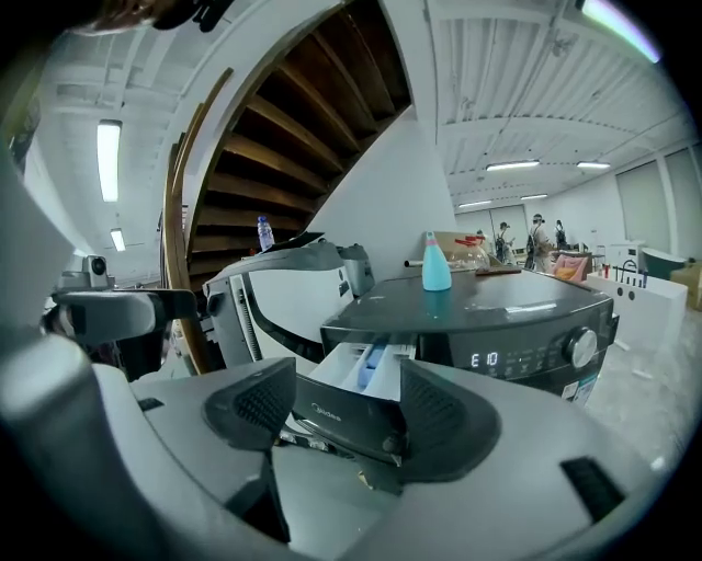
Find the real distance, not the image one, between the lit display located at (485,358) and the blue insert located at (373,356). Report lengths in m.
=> 0.189 meters.
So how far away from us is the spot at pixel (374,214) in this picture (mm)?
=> 1680 millimeters.
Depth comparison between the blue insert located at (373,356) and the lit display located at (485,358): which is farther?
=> The blue insert.
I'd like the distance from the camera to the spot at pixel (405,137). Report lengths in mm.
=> 1422 millimeters.
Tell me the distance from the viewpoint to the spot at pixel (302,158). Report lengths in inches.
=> 48.7 inches.
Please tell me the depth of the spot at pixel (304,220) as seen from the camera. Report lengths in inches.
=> 75.9 inches.
